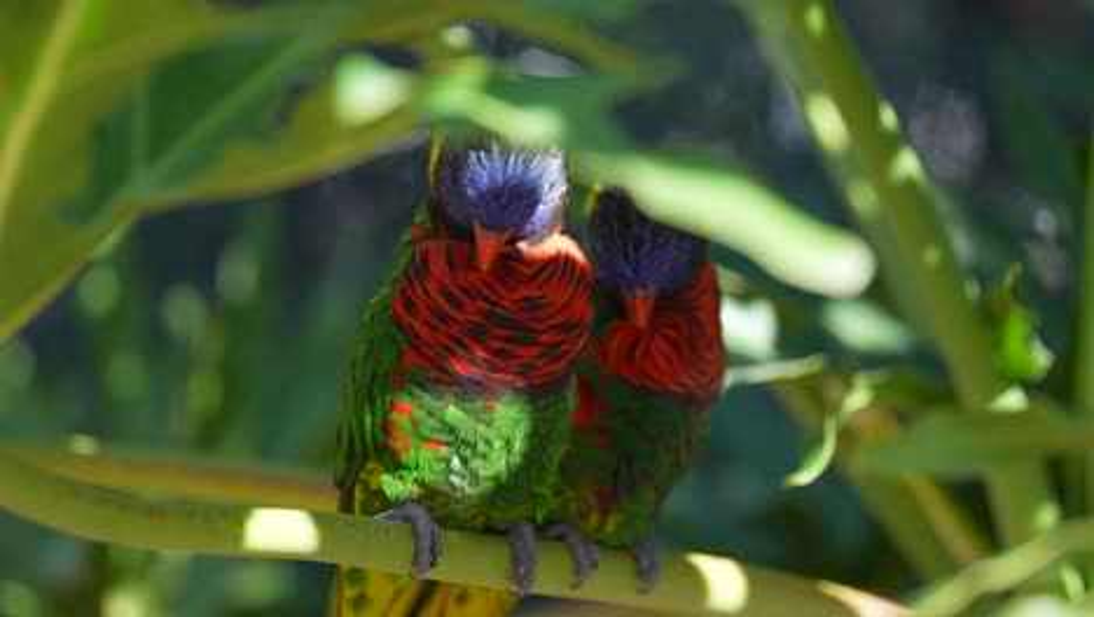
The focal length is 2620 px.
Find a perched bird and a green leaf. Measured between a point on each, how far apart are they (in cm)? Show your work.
Perched bird: at (641, 377), depth: about 106.4 cm
Green leaf: at (739, 218), depth: about 80.2 cm
Offset in the image plane: about 5.9 cm
Depth offset = 106.4 - 80.2 = 26.2 cm
Distance = sqrt(offset in the image plane^2 + depth offset^2) = sqrt(5.9^2 + 26.2^2) = 26.9 cm
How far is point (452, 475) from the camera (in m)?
1.006
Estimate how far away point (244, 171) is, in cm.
115.8
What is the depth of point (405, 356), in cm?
98.9
